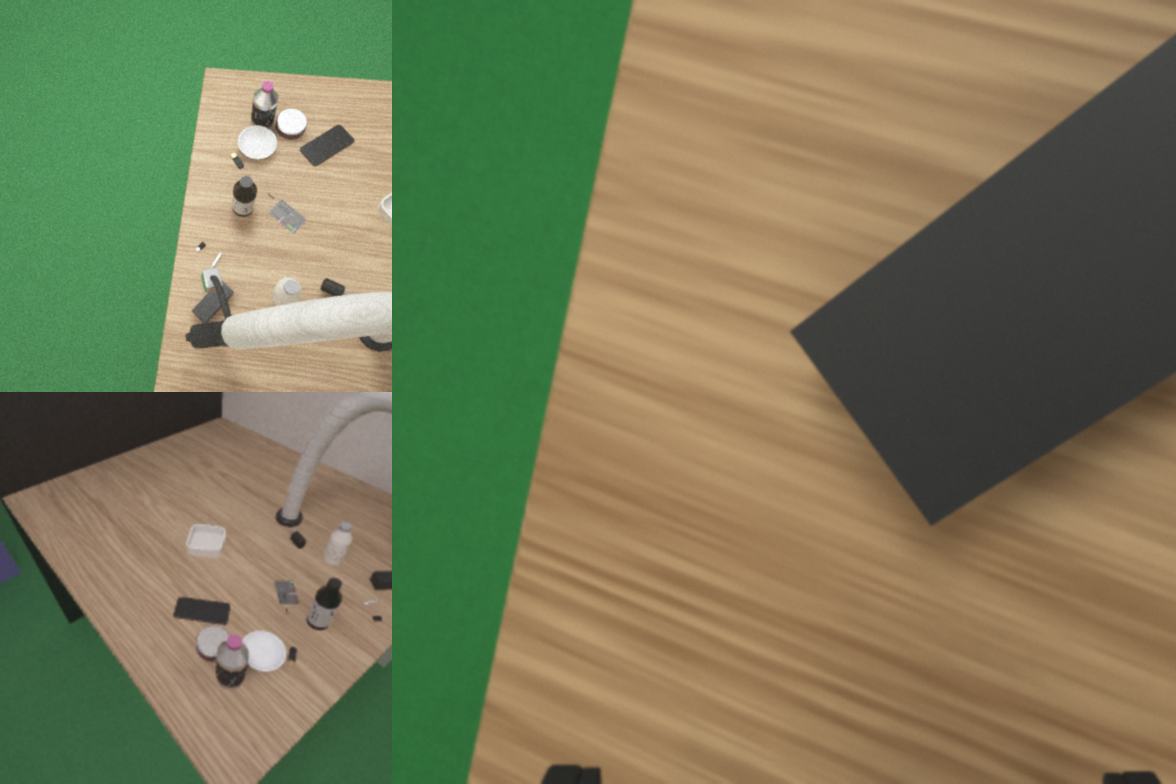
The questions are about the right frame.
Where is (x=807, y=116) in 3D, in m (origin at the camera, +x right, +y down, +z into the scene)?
(0.005, -0.056, 0.191)

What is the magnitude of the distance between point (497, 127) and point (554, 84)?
9.5 cm

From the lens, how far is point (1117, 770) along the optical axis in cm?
19.6

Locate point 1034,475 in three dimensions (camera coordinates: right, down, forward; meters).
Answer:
(0.051, 0.017, 0.190)

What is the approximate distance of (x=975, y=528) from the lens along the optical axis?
19.6 centimetres

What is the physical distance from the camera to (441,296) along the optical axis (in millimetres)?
1224

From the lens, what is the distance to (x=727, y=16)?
0.629ft

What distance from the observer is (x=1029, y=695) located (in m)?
0.199

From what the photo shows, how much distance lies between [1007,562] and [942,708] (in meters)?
0.037

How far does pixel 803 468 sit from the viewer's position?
0.672ft

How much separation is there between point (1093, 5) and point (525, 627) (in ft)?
0.617

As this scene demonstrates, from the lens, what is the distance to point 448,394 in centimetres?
124.9

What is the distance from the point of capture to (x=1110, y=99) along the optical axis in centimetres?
14.2

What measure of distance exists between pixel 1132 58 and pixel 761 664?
14.8 cm

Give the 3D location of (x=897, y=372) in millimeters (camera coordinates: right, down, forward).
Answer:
(19, -3, 160)

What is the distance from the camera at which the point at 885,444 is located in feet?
0.534

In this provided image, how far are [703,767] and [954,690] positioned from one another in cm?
6.6
